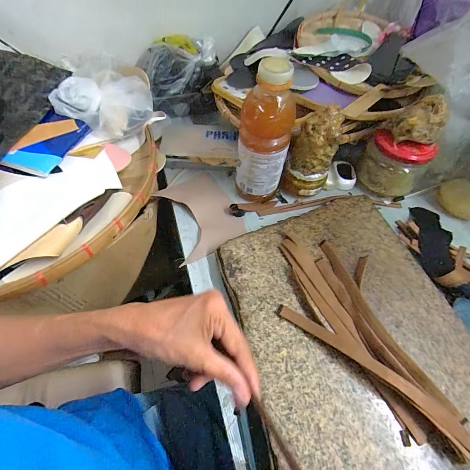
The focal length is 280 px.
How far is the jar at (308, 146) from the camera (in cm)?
42.3
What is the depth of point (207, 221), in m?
0.441
